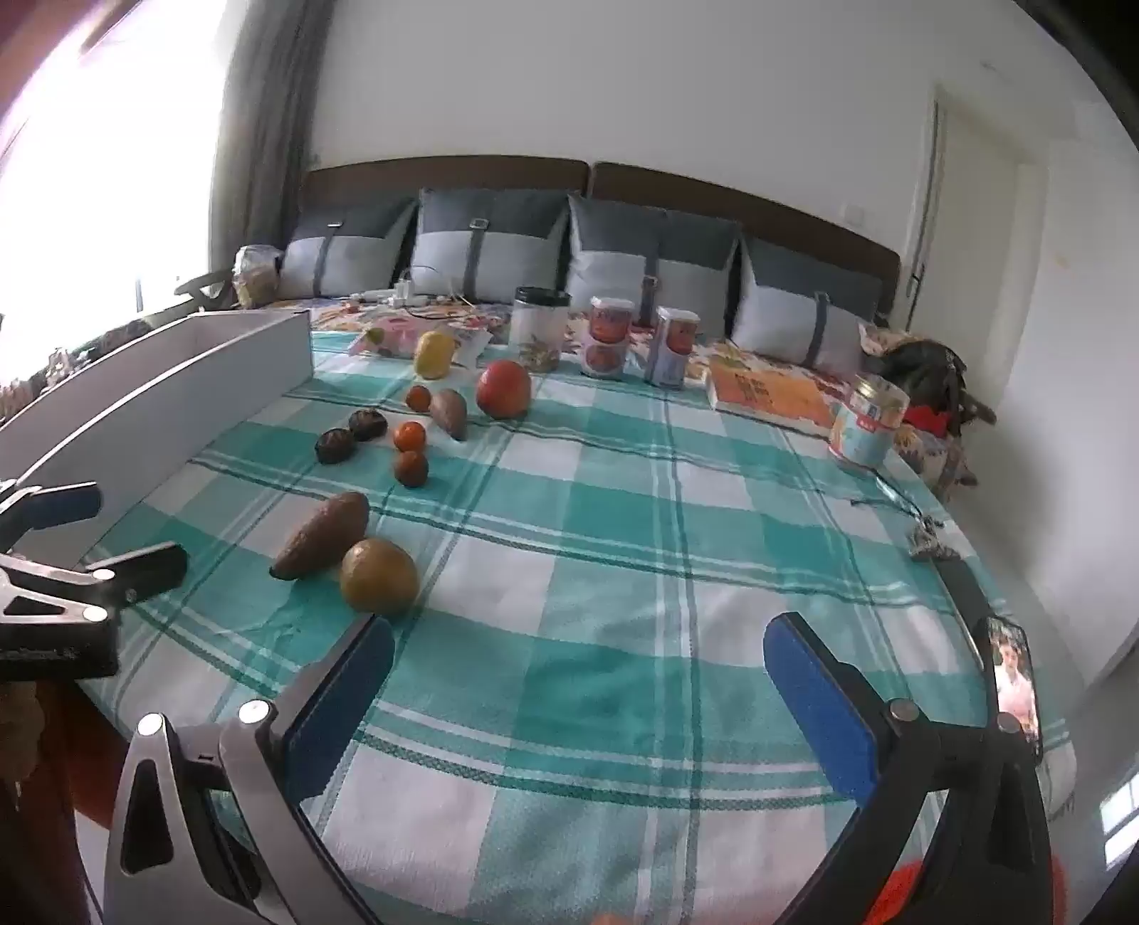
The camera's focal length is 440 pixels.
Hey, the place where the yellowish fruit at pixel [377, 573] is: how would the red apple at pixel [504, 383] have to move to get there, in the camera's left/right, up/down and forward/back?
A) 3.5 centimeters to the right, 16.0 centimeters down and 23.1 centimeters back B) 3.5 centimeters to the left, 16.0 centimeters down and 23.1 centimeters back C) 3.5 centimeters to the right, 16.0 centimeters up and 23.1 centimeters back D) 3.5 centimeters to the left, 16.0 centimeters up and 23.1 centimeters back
B
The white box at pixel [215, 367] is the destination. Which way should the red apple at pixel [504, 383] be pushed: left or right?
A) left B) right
A
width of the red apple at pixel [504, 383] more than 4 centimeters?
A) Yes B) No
A
